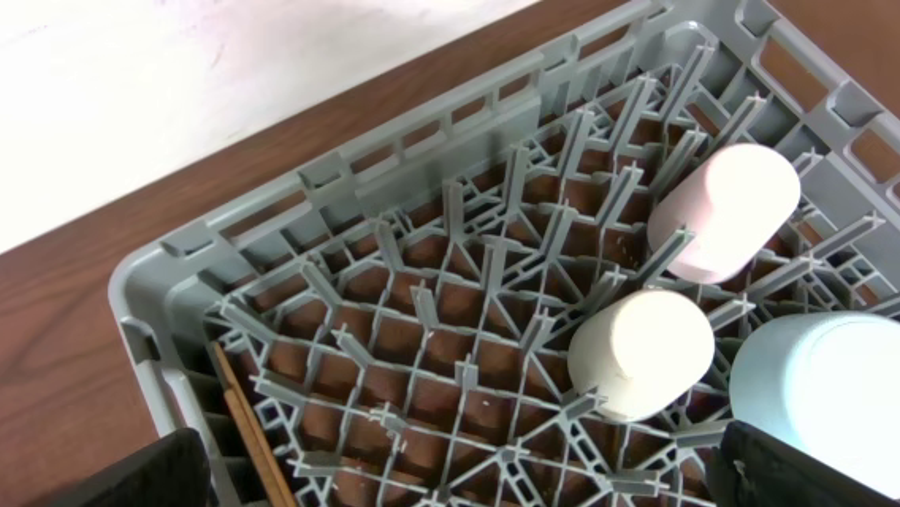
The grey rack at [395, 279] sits 39.9 centimeters from the camera.
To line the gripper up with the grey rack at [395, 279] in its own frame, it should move 4.6 centimeters to the left and 9.2 centimeters down.
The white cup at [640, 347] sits 27.9 centimeters from the camera.
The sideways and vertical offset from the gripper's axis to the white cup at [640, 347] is 10.2 centimeters to the right and 7.7 centimeters down.
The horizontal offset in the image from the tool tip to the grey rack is 4.6 centimeters to the left.
